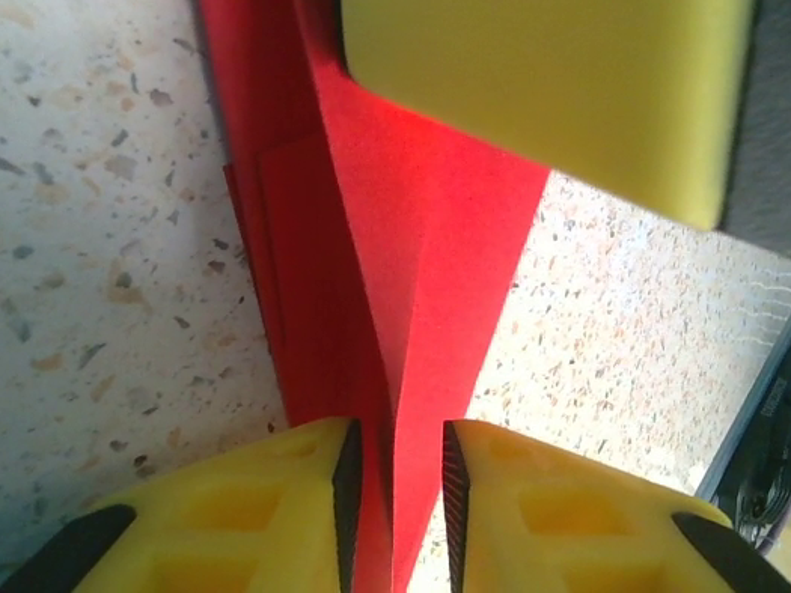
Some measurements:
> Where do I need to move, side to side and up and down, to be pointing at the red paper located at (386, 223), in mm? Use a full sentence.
Lining the jaws up with the red paper requires a translation of 3 mm to the left and 30 mm up.
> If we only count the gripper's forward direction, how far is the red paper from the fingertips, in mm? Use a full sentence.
For the fingertips to be even with the red paper, the arm must advance 20 mm.
